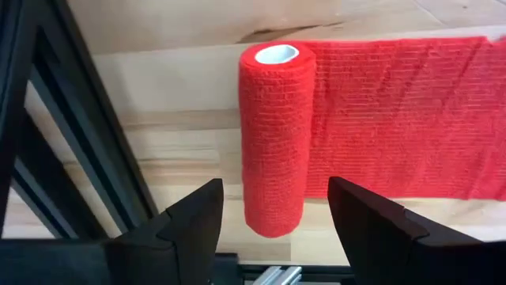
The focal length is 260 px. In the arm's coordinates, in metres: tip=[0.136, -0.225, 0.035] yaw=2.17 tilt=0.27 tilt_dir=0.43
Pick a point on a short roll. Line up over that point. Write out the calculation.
Short roll: pixel (273, 134)
Spot straight below the gripper: (278, 174)
Error right in the picture ≈ -0.003 m
Error up in the picture ≈ 0.021 m
Picture right, in the arm's axes = (cos(yaw), sin(yaw)) = (cos(2.17), sin(2.17)) = (-0.564, 0.826)
Picture up, in the arm's axes = (-sin(yaw), cos(yaw)) = (-0.826, -0.564)
Move = error right × picture right + error up × picture up = -0.003 × (-0.564, 0.826) + 0.021 × (-0.826, -0.564) = (-0.016, -0.014) m
Target = tip + move = (0.136, -0.225) + (-0.016, -0.014) = (0.120, -0.239) m
Distance to move = √((-0.016)² + (-0.014)²) = 0.021 m
Lined up before moving (within 0.02 m)? 0.021 ≥ 0.02, so no
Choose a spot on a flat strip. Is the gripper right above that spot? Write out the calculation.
Flat strip: pixel (395, 119)
Spot straight below the gripper: (278, 174)
Error right in the picture ≈ 0.067 m
Error up in the picture ≈ 0.009 m
Picture right, in the arm's axes = (cos(yaw), sin(yaw)) = (cos(2.17), sin(2.17)) = (-0.564, 0.826)
Picture up, in the arm's axes = (-sin(yaw), cos(yaw)) = (-0.826, -0.564)
Move = error right × picture right + error up × picture up = 0.067 × (-0.564, 0.826) + 0.009 × (-0.826, -0.564) = (-0.045, 0.050) m
Target = tip + move = (0.136, -0.225) + (-0.045, 0.050) = (0.091, -0.175) m
Distance to move = √((-0.045)² + 0.050²) = 0.067 m
Lined up (within 0.02 m)? 0.067 ≥ 0.02, so no
